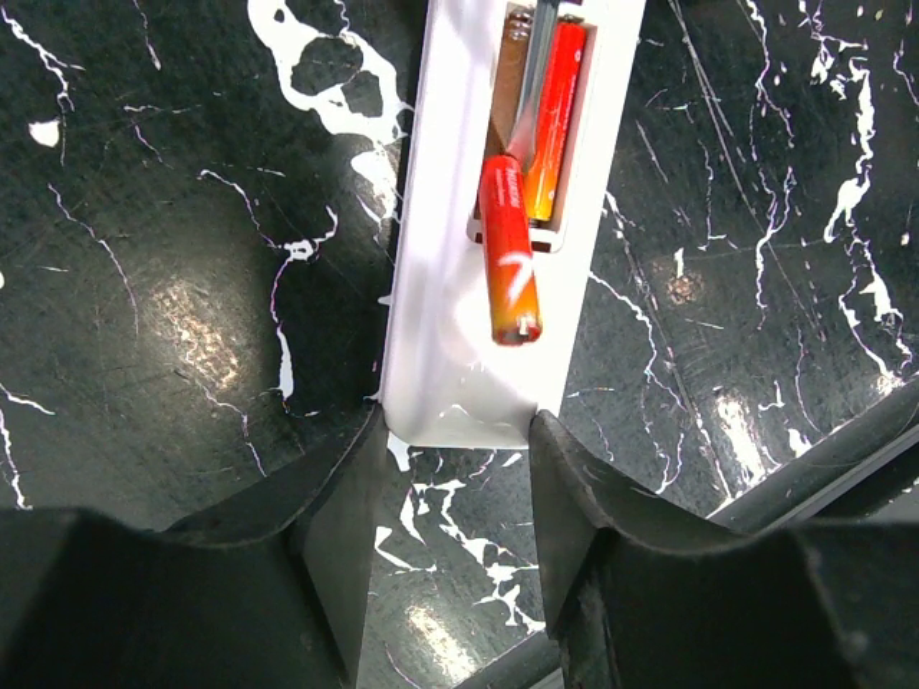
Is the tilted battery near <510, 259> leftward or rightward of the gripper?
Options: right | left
right
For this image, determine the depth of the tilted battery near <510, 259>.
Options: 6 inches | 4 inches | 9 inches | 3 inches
4 inches
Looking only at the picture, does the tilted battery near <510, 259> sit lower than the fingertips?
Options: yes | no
no
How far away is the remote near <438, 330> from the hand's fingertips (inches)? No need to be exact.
1 inch
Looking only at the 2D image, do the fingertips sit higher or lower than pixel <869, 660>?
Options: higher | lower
higher
